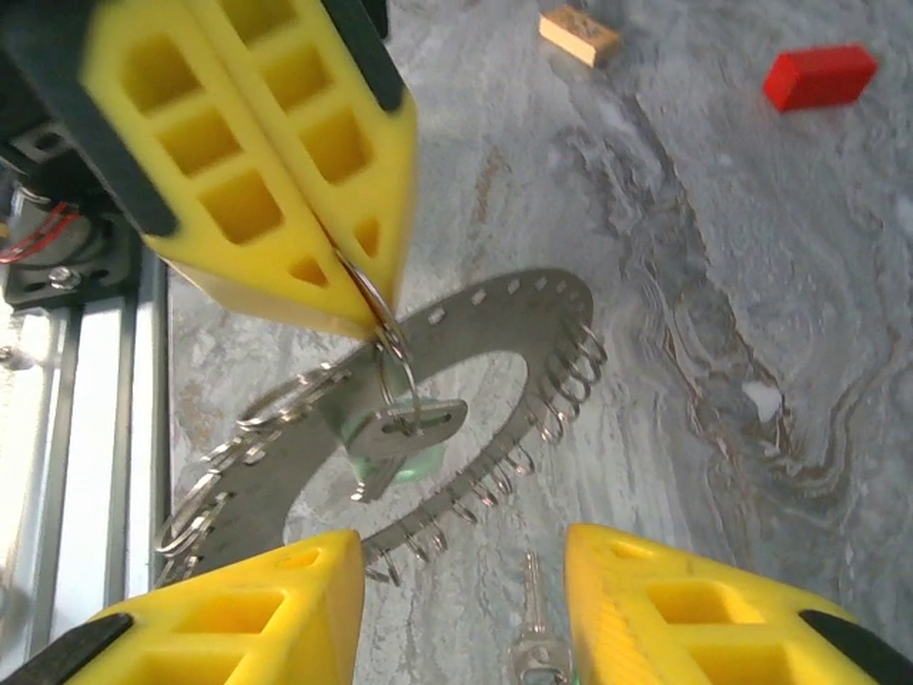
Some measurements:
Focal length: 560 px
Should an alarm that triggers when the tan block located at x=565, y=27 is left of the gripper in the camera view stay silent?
Yes
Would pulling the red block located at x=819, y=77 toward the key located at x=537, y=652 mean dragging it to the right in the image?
No
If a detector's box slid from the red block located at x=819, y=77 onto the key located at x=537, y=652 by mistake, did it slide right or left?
Left
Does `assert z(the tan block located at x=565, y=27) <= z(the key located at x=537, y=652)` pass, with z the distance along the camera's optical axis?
No
